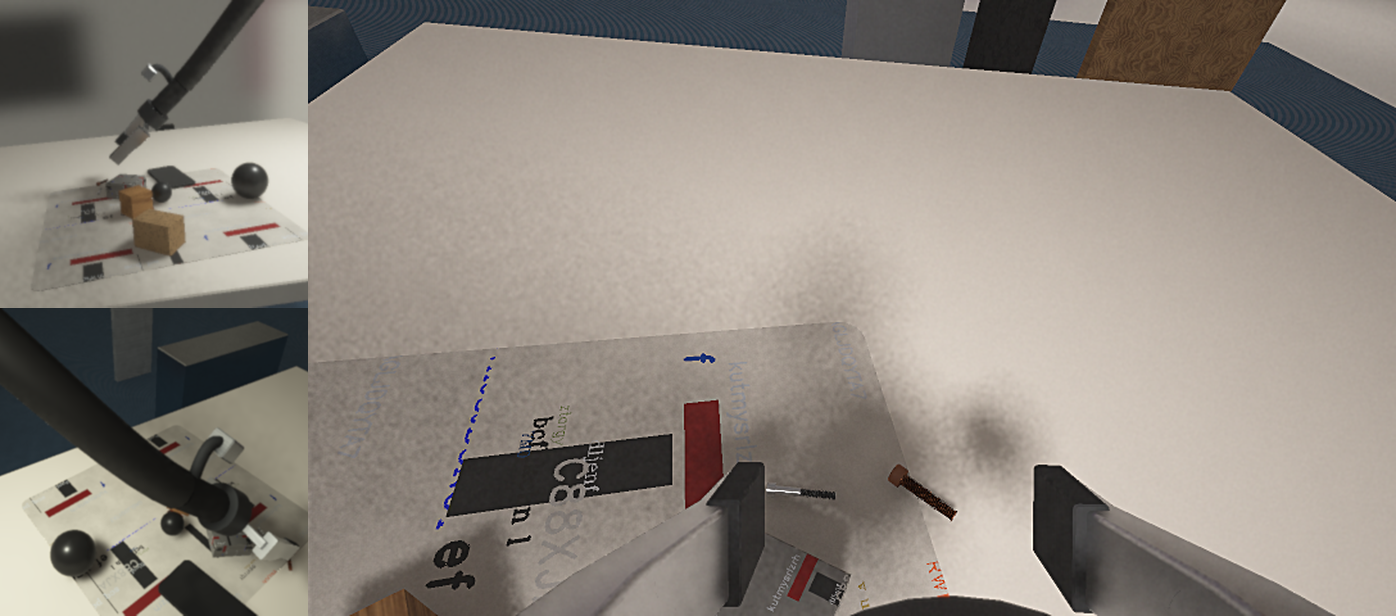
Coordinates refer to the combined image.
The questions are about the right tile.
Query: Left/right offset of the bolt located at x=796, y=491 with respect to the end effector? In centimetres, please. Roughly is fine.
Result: left: 4
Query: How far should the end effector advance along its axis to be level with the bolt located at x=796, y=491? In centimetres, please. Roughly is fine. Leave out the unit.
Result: 8
